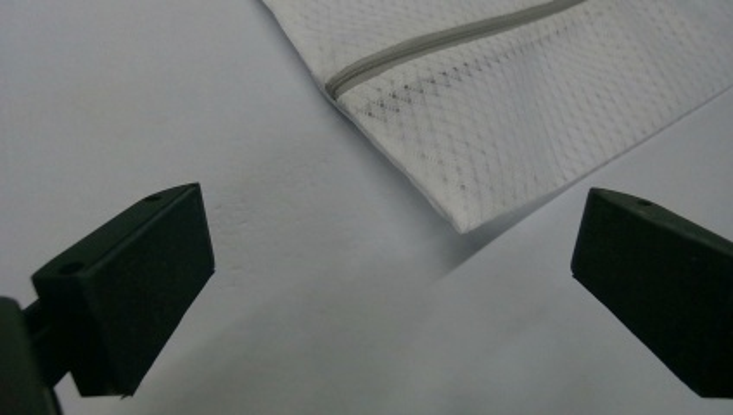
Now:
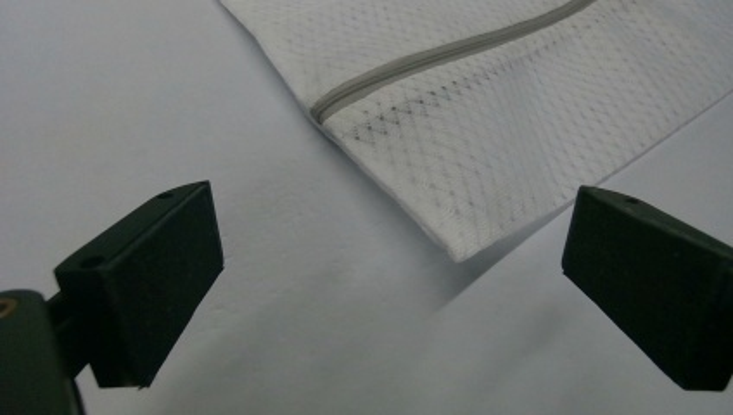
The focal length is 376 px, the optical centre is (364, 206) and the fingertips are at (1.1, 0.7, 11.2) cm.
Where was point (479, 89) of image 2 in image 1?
[490, 71]
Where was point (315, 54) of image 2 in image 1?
[330, 31]
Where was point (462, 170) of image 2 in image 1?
[469, 148]
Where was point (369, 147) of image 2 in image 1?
[381, 124]
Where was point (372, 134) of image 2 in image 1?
[384, 110]
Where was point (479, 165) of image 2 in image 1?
[486, 144]
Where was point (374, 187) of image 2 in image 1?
[384, 162]
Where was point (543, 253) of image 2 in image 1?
[542, 230]
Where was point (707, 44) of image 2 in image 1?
[717, 35]
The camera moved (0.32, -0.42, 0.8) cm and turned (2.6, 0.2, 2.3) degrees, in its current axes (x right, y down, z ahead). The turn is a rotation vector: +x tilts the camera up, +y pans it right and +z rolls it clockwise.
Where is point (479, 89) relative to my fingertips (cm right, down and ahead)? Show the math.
In image 1: (490, 71)
Lens distortion: small
Without the rotation = (490, 71) rotated by (-2.6, -0.2, -2.3) degrees = (482, 85)
Parallax in y = 85 − 89 = -4 px, too small to triangulate
Depth by eye ≈ 17.6 cm
Right of the camera = (x − centre x) × depth / focal length = (479 − 364) × 17.6 / 376 = 5.4 cm
Down from the camera = (y − centre y) × depth / focal length = (89 − 206) × 17.6 / 376 = -5.5 cm
From the fingertips = (right, down, depth) − fingertips = (5.4, -5.5, 17.6) − (1.1, 0.7, 11.2) = (4.3, -6.2, 6.4) cm
If I closed now, would that point be between the fingertips? no
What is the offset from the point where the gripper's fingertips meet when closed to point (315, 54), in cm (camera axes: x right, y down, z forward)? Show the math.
In image 1: (330, 31)
Lens distortion: small
Without the rotation = (330, 31) rotated by (-2.6, -0.2, -2.3) degrees = (323, 53)
Parallax in x = 323 − 315 = 8 px, too small to triangulate
Depth by eye ≈ 19.1 cm
Right of the camera = (x − centre x) × depth / focal length = (315 − 364) × 19.1 / 376 = -2.5 cm
Down from the camera = (y − centre y) × depth / focal length = (54 − 206) × 19.1 / 376 = -7.7 cm
From the fingertips = (right, down, depth) − fingertips = (-2.5, -7.7, 19.1) − (1.1, 0.7, 11.2) = (-3.6, -8.4, 7.9) cm
If I closed now, would that point be between the fingertips? no
